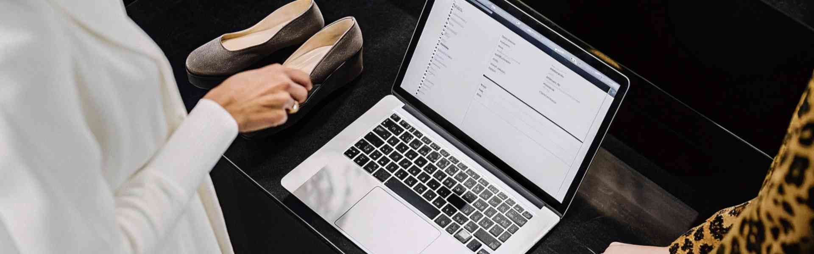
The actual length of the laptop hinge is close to 0.30 meters.
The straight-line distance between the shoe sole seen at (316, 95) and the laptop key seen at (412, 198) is 0.23 meters.
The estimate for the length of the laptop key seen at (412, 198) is 0.09 meters.
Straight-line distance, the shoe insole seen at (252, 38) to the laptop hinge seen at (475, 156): 0.42 meters.
